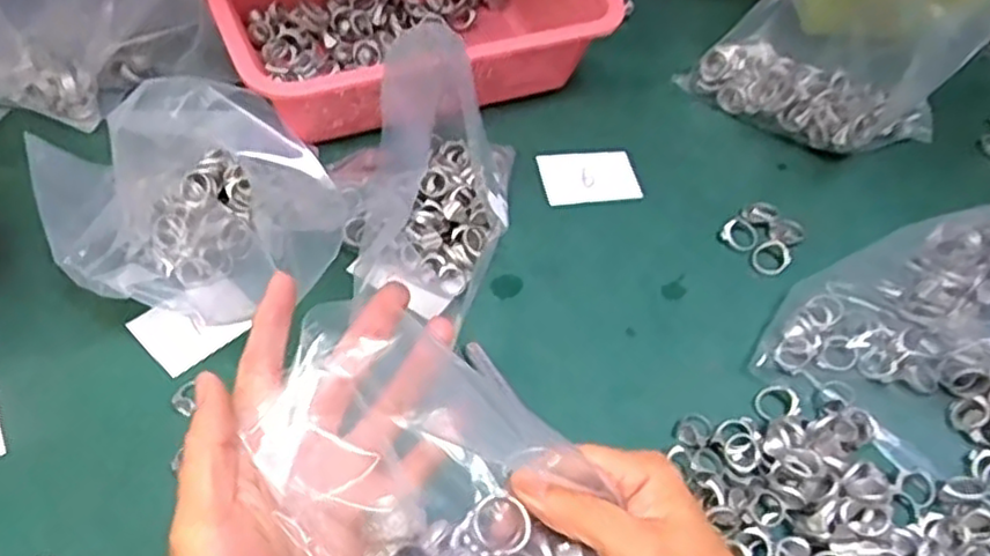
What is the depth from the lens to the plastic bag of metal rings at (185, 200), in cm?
53.8
